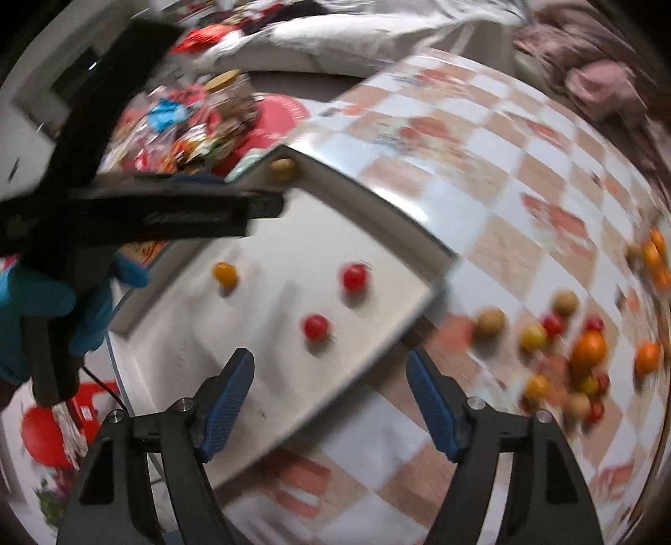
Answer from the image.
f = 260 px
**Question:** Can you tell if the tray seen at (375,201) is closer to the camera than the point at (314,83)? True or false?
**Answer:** True

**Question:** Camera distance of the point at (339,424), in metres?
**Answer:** 0.171 metres

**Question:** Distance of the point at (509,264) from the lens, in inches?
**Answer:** 7.1 inches

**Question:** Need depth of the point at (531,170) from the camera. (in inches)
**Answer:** 8.0 inches

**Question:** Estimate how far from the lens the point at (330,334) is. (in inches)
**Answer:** 7.5 inches

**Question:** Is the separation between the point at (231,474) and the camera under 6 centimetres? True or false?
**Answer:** False

